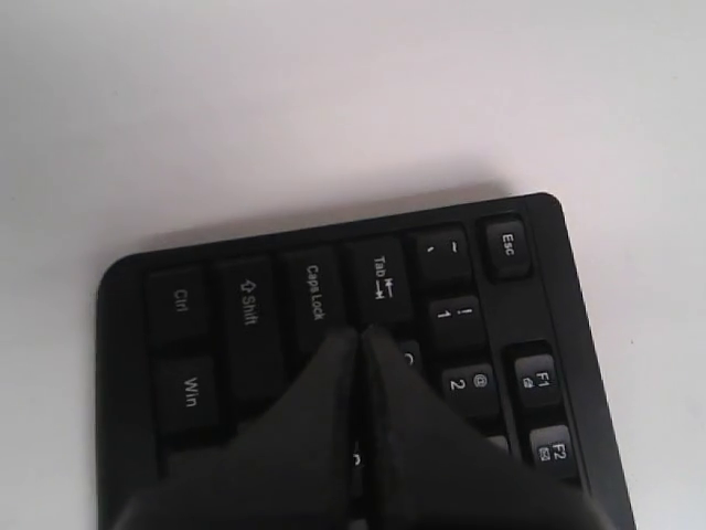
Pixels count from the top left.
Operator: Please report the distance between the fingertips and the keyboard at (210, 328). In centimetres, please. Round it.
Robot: about 6 cm
